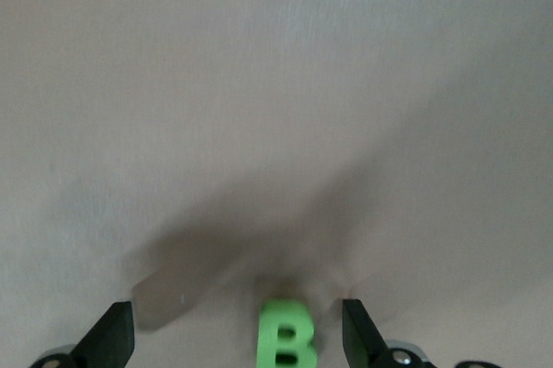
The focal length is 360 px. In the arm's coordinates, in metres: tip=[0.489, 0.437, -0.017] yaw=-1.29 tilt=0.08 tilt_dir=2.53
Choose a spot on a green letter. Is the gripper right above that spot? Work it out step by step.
Green letter: at (287, 352)
Going straight down, the gripper lands at: (237, 306)
Error right in the image ≈ 0.022 m
Error up in the image ≈ -0.013 m
Image right, in the arm's axes = (cos(yaw), sin(yaw)) = (cos(-1.29), sin(-1.29)) = (0.277, -0.961)
Image up, in the arm's axes = (-sin(yaw), cos(yaw)) = (0.961, 0.277)
Move = error right · image right + error up · image up = 0.022 · (0.277, -0.961) + (-0.013) · (0.961, 0.277) = (-0.006, -0.025) m
New position = tip + move = (0.489, 0.437) + (-0.006, -0.025) = (0.483, 0.412) m
Length of the move = √((-0.006)² + (-0.025)²) = 0.026 m
Lined up (within 0.02 m)? 0.026 ≥ 0.02, so no
